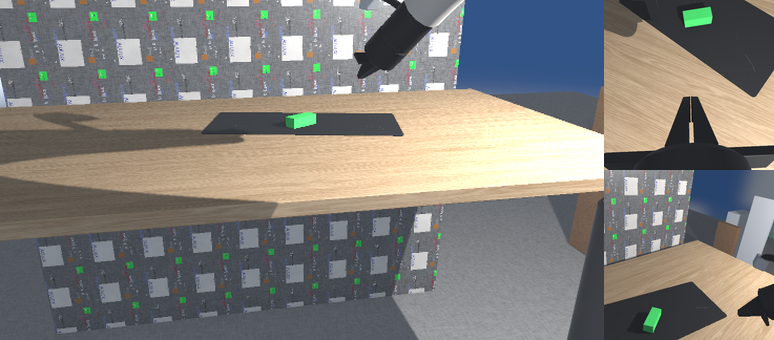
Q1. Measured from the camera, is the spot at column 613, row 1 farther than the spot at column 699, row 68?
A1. yes

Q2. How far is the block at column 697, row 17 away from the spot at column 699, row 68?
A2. 5.2in

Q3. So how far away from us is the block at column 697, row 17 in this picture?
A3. 11.1in

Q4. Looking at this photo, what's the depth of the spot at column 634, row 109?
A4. 11.0in

